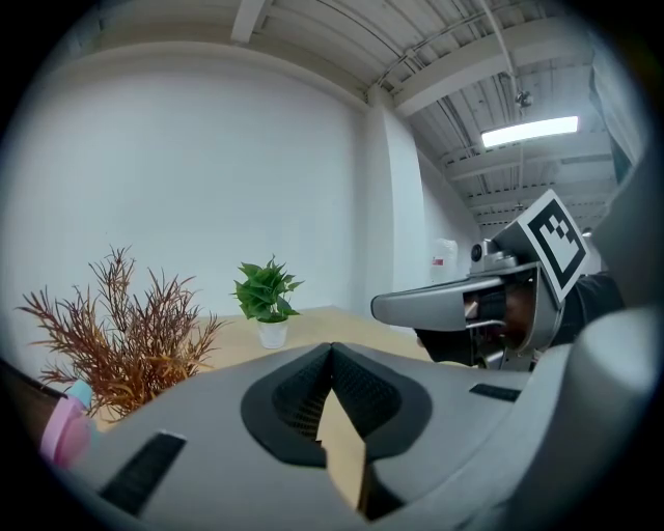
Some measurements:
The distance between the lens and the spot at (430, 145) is 2.31 meters.
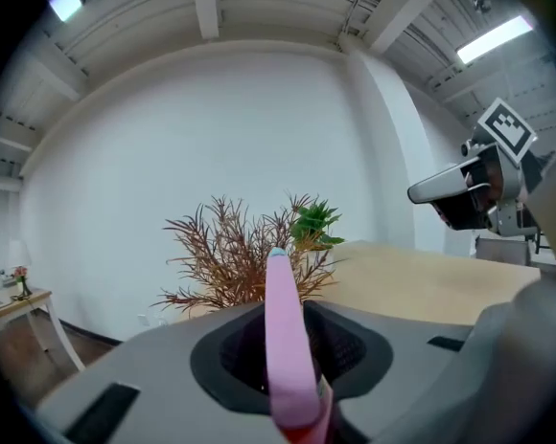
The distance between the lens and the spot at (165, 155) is 0.76 meters.
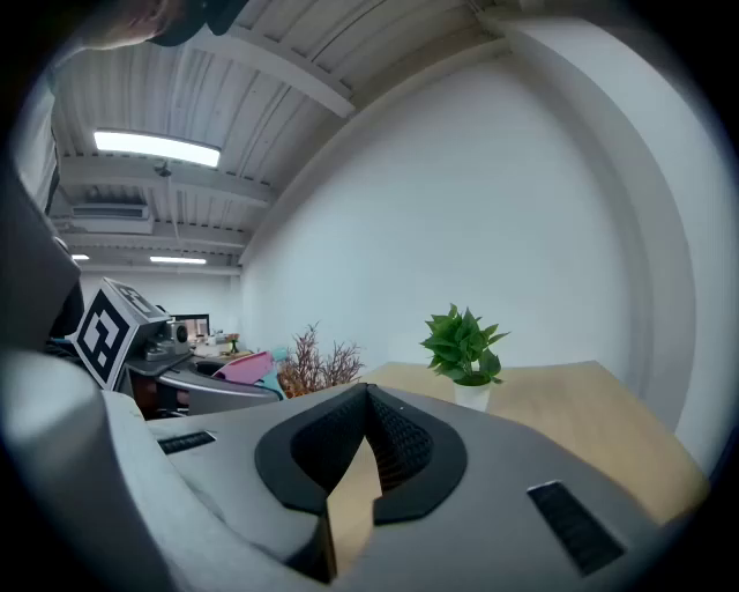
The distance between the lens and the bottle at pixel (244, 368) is 0.14 meters.
